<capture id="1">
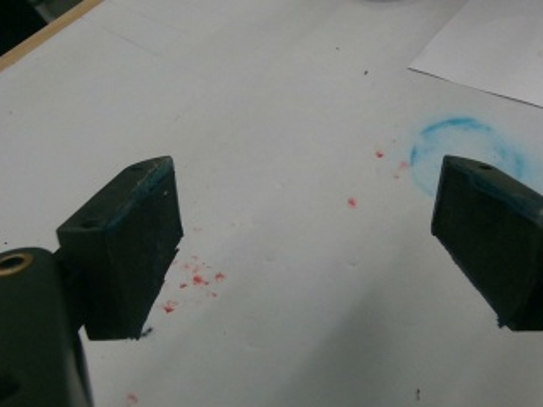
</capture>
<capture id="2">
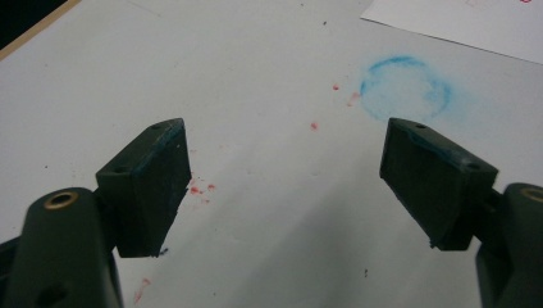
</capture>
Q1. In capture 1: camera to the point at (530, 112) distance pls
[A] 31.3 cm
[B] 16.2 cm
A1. B

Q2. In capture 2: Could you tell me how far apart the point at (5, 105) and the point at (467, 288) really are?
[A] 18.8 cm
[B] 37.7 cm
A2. B

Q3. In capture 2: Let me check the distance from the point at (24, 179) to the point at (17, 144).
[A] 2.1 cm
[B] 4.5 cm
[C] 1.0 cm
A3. B

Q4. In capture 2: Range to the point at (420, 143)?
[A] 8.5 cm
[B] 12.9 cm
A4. A

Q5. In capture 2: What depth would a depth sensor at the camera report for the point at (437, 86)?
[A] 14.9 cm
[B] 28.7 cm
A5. A

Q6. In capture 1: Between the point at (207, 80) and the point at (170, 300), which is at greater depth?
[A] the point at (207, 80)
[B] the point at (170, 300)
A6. A

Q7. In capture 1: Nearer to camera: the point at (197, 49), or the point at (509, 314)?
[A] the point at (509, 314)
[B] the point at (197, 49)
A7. A

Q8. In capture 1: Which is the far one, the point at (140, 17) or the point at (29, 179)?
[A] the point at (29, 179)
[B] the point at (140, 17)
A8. B

